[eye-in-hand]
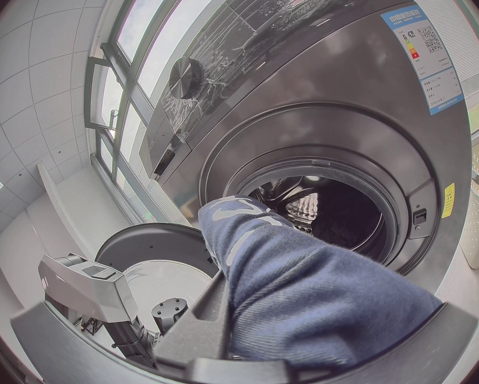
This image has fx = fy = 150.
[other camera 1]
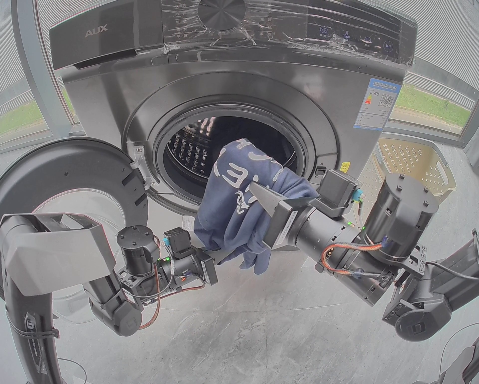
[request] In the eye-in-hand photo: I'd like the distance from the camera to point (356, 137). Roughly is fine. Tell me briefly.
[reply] Somewhere near 13 centimetres.
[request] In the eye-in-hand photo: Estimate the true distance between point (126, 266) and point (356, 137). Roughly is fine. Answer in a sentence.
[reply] My estimate is 49 centimetres.
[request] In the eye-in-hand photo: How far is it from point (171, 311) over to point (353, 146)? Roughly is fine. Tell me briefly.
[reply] 31 centimetres or so.
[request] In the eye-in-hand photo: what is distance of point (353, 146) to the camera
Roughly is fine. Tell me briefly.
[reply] Looks like 13 centimetres.
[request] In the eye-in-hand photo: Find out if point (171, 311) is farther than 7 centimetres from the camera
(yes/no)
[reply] yes
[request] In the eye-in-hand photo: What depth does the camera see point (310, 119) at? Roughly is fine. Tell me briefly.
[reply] Approximately 14 centimetres.
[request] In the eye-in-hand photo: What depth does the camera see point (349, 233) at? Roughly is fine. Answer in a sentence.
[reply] The depth is 34 centimetres.
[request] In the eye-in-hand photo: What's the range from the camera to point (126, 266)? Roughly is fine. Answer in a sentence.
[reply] It's roughly 28 centimetres from the lens.
